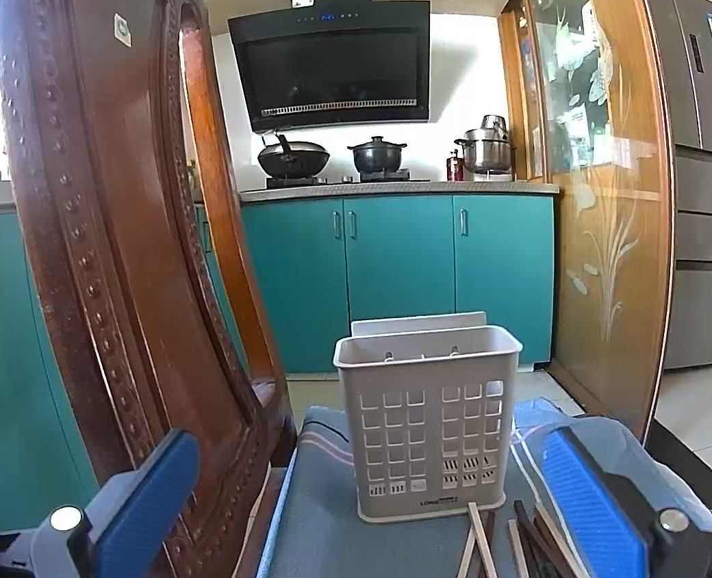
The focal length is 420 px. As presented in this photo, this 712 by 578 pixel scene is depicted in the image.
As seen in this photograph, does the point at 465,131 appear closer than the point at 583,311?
No

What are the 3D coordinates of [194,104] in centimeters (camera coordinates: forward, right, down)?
(39.8, -17.3, -19.9)

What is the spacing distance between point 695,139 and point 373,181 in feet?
4.994

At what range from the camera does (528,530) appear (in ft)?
0.984

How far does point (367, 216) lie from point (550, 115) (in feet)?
3.137

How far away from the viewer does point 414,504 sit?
338 mm

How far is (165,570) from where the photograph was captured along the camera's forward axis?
165 mm

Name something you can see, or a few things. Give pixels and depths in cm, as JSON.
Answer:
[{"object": "utensil basket", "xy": [428, 427], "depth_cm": 32.4}]

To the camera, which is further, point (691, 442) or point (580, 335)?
point (580, 335)

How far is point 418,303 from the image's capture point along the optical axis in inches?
67.23

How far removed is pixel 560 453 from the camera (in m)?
0.095

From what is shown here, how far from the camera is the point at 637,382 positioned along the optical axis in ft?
3.417

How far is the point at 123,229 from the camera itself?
0.221 m

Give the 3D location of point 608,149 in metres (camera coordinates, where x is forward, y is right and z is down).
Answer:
(1.173, 0.834, -0.483)

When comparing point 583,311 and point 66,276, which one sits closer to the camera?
point 66,276

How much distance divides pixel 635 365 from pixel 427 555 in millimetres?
1106

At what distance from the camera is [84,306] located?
6.77 inches

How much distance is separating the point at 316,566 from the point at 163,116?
386 millimetres
